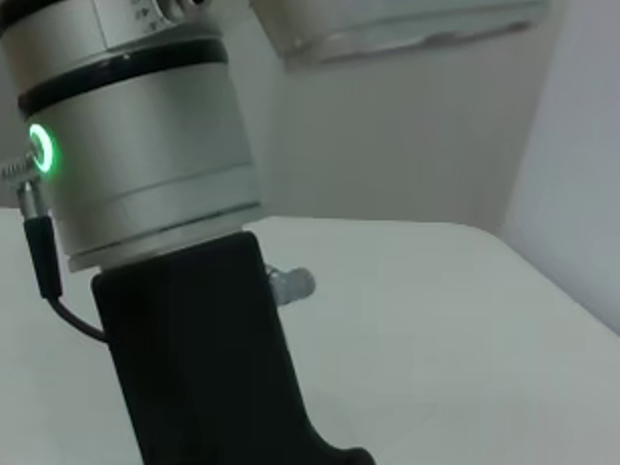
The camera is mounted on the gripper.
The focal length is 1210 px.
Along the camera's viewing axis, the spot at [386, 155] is 126 cm out.
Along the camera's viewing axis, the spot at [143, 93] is 30 cm out.
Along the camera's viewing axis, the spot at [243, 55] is 158 cm out.
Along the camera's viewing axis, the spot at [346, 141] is 133 cm out.
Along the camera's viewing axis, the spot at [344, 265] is 77 cm out.
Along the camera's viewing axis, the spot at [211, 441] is 30 cm out.
